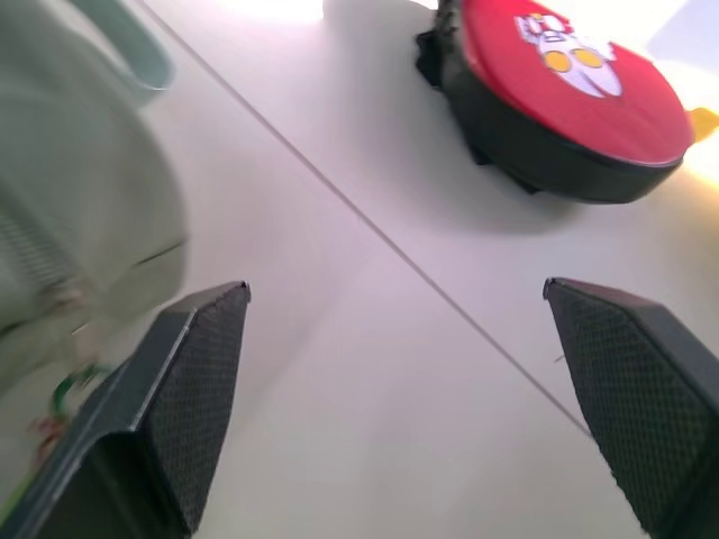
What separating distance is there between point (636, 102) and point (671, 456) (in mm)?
335

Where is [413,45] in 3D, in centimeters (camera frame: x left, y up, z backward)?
(-5.5, 20.3, -40.0)

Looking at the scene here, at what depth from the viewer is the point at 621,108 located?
1.009 ft

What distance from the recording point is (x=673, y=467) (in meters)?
0.062

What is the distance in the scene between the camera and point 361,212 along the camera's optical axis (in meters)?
0.287

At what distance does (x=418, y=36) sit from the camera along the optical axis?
383 mm

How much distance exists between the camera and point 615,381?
0.075 metres

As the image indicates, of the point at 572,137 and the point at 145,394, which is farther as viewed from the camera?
the point at 572,137

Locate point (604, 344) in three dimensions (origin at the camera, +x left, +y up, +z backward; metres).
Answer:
(-0.045, -0.013, -0.078)

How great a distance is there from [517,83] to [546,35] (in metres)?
0.078

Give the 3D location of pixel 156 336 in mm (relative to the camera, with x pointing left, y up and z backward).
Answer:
(31, -11, -69)

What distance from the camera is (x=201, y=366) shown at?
0.240 feet

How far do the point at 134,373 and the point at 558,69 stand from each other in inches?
13.39

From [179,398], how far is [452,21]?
0.341 m

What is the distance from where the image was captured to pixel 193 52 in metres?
0.315

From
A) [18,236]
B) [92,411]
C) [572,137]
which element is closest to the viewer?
[92,411]

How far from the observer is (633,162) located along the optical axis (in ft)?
0.916

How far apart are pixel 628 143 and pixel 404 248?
0.539ft

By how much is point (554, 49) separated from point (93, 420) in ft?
1.201

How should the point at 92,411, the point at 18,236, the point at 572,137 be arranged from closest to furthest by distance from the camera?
the point at 92,411, the point at 18,236, the point at 572,137

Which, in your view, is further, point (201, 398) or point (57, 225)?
point (57, 225)

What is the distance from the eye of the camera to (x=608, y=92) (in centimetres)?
31.3

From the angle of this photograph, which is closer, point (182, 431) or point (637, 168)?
point (182, 431)
